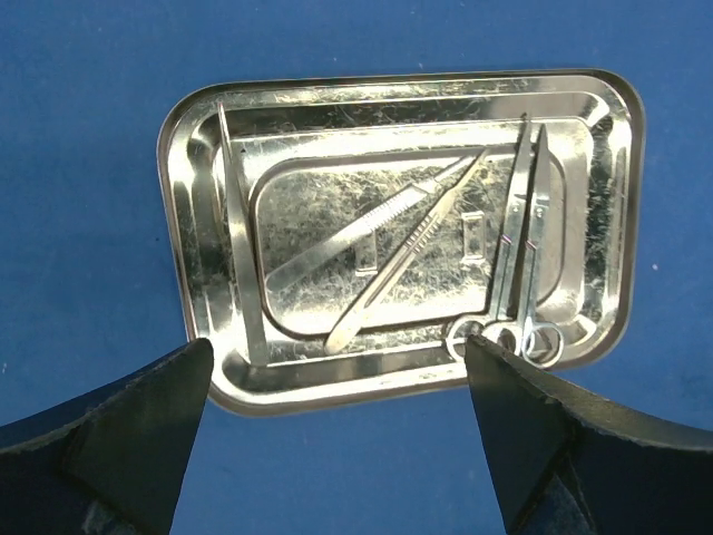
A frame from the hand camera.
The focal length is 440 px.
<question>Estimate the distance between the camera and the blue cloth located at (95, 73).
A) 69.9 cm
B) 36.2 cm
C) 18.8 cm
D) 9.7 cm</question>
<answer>C</answer>
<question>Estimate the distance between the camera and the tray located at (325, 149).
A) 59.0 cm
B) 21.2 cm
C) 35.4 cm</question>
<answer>B</answer>
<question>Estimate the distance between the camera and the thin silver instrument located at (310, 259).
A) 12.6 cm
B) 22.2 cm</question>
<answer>B</answer>
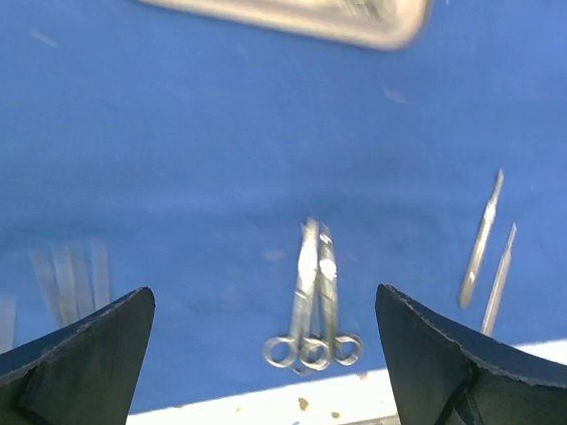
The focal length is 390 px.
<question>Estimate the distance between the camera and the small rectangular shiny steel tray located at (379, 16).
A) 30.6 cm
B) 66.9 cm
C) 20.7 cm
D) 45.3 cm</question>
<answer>A</answer>
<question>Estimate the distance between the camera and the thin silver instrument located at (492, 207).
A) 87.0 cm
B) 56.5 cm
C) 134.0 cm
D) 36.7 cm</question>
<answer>D</answer>
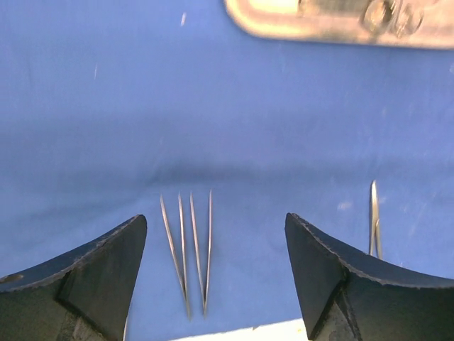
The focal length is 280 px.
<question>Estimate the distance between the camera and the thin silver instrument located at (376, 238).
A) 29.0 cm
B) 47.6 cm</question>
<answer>A</answer>
